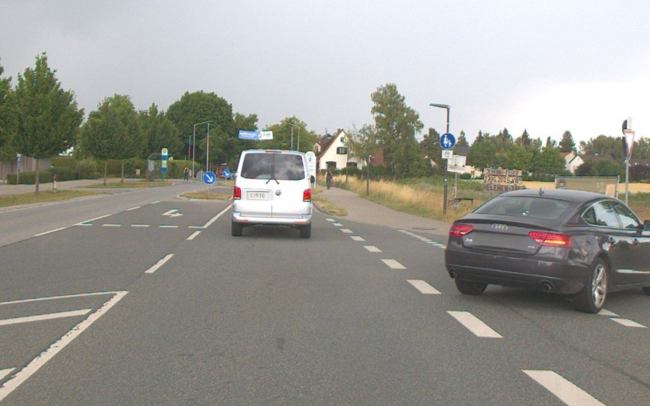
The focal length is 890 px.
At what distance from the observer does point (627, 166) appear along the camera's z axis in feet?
76.7

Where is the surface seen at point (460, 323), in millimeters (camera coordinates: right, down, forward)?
(1388, 1176, 9224)

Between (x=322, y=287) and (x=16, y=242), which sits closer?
(x=322, y=287)

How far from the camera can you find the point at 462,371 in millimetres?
6897

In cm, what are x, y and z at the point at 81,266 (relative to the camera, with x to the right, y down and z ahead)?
(-376, 94, 1363)

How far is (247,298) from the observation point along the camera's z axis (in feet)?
34.4

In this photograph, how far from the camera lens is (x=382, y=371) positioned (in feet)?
22.6

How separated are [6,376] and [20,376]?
0.12 m

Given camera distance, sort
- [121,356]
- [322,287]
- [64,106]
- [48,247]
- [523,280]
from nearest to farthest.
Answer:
[121,356]
[523,280]
[322,287]
[48,247]
[64,106]

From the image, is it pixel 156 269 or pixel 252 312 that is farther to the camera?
pixel 156 269

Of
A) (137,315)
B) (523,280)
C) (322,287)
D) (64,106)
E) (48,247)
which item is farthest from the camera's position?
(64,106)

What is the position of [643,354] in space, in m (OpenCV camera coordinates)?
(2.84, 1.28, 8.12)

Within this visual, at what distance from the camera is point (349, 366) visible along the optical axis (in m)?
7.01

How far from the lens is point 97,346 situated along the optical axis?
7.53 metres

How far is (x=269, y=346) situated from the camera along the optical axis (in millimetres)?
7636

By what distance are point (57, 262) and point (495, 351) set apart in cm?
847

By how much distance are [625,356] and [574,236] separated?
251 cm

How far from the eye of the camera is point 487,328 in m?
9.07

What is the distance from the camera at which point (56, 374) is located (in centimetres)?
659

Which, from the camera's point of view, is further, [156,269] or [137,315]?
[156,269]

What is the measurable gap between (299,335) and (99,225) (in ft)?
50.4

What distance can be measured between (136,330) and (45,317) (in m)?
1.25

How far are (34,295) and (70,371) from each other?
4257 millimetres
